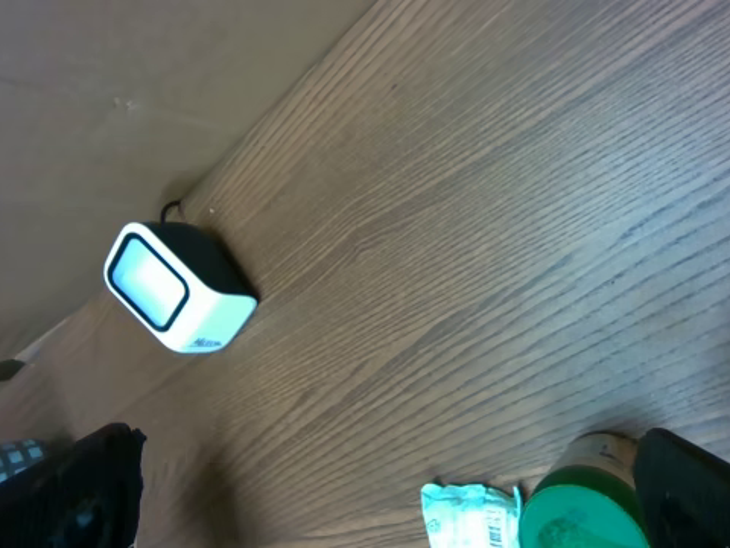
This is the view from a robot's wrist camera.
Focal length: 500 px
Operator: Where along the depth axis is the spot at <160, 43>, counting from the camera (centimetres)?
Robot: 36.5 cm
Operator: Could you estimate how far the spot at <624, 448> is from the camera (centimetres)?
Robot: 28.0 cm
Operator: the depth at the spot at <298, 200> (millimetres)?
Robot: 457 mm
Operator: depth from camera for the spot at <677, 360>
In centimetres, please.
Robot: 27.7 cm
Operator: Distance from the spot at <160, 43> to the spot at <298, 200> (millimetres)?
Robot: 161 mm
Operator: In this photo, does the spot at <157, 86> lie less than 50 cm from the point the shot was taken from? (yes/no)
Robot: yes
